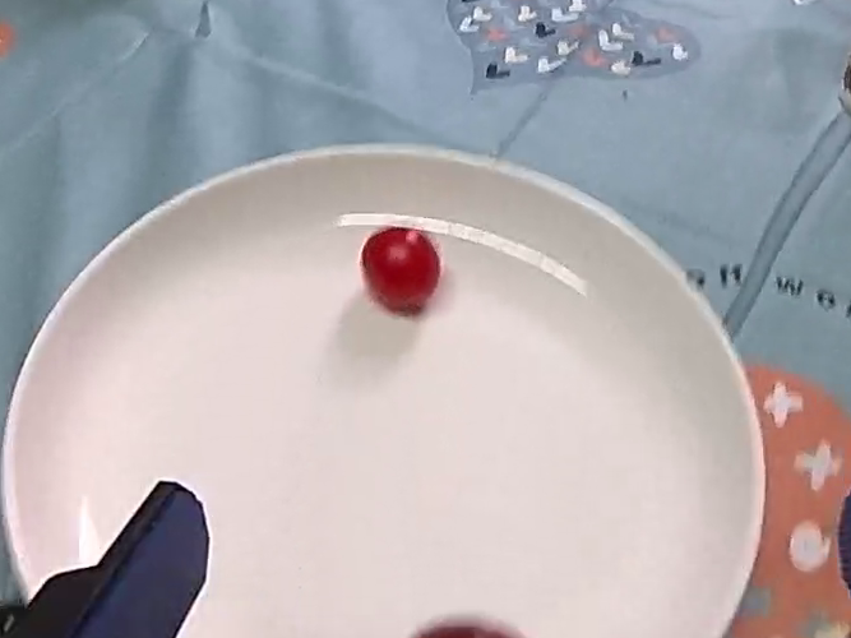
### width of the cherry tomato at (399,260)? Roughly is fine. Spell it out.
Three centimetres

